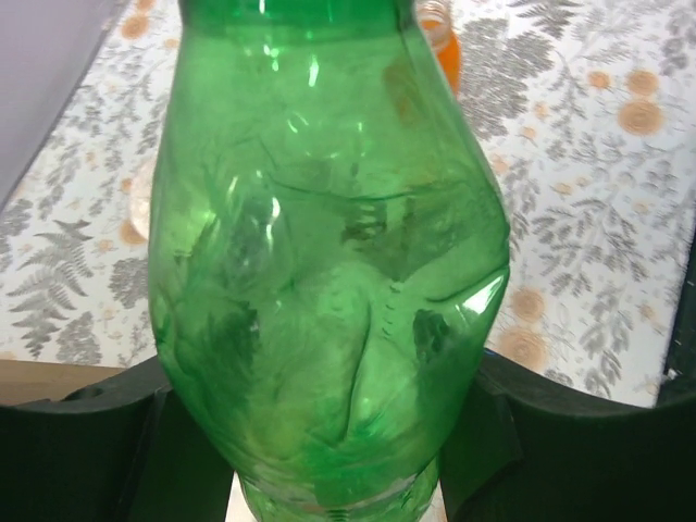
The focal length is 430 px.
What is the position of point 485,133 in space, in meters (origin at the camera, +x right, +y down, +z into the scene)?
(0.149, -0.135, 0.434)

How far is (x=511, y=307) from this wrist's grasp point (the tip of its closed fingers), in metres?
0.281

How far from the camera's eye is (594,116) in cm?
42.1

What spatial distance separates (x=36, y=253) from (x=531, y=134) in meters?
0.556

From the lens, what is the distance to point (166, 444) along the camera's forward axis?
7.6 cm

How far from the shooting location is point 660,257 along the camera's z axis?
1.227ft

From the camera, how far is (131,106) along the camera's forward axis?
0.521 m

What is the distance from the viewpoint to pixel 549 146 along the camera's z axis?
0.419 m

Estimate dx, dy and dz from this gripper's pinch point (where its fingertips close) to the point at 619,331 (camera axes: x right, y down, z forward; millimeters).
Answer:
(242, 39, 213)

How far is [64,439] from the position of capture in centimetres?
4.9

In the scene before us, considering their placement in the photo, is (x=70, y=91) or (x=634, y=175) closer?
(x=634, y=175)

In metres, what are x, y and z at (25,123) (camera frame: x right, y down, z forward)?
(-0.394, -0.178, 0.529)

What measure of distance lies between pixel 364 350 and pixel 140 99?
22.10 inches

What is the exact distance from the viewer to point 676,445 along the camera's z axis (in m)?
0.039

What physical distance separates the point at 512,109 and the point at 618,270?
0.189 meters

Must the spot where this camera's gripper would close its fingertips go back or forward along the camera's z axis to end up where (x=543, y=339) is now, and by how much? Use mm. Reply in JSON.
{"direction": "forward", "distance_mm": 221}

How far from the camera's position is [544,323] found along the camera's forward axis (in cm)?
37.4

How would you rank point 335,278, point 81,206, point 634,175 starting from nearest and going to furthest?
point 335,278 → point 634,175 → point 81,206

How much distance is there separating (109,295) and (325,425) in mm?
453

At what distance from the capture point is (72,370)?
0.316 m

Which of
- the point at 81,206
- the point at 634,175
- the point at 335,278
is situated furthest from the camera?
the point at 81,206

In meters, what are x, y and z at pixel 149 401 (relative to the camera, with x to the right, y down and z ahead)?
(-0.032, 0.023, 0.071)

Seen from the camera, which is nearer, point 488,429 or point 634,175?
point 488,429

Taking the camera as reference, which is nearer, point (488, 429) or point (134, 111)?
point (488, 429)

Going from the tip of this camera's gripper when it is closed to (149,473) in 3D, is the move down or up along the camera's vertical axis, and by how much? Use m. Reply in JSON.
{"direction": "down", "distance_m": 0.016}

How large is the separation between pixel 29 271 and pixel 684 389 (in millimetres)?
653

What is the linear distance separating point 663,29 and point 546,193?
222mm
